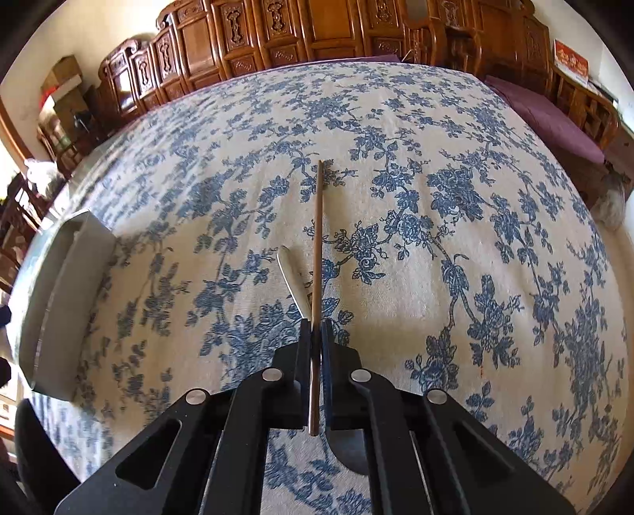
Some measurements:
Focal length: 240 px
Prompt: Need to know the nearer one: the spot at (x=224, y=337) or the spot at (x=176, y=172).
Response: spot at (x=224, y=337)

Prompt: Say whether the metal spoon near (x=291, y=277) is located less than 8.4 cm from the camera that shot this. Return a boolean.
Response: False

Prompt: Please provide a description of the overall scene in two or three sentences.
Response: A large table draped in a pale cloth with a blue floral pattern fills most of the view, with a thin brown stick and a spoon lying near the black gripper jaws in the foreground. A grey rectangular tray rests at the left side of the table. Behind it stands a carved brown bench with purple cushions.

Prompt: For this photo, is the spot at (x=426, y=342) or the thin brown chopstick near (x=318, y=238) closer to the camera?
Response: spot at (x=426, y=342)

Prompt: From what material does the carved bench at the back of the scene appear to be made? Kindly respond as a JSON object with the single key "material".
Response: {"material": "wood"}

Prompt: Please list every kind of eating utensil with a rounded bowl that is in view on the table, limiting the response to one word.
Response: Spoon

